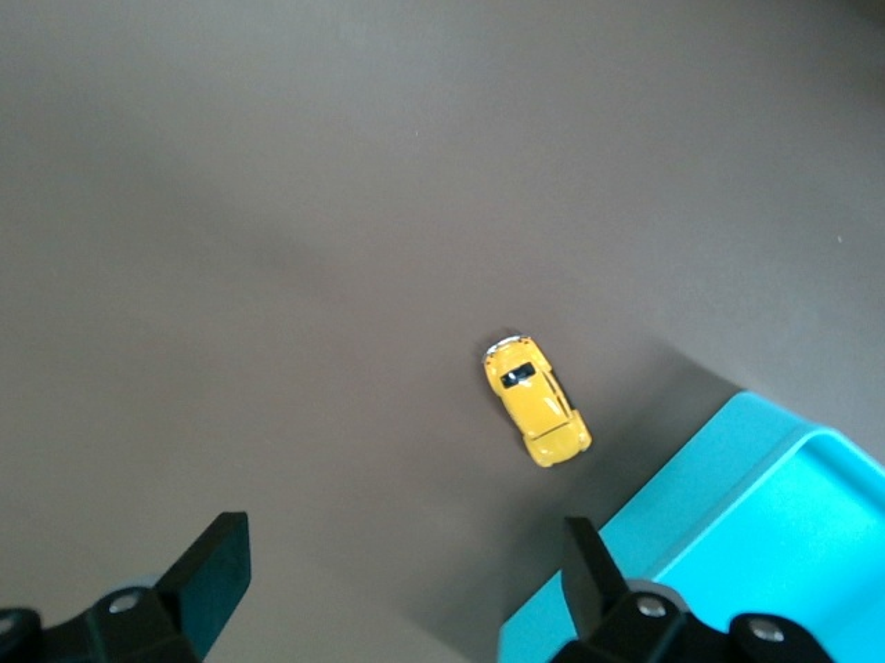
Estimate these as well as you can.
Answer: to be horizontally centred in the photo, the turquoise bin at x=761, y=518 moves left.
To reach the yellow beetle car, the turquoise bin at x=761, y=518 would have to move horizontally in the image, toward the left.
Considering only the image's vertical axis, the way the yellow beetle car lies from the turquoise bin at x=761, y=518 is up.
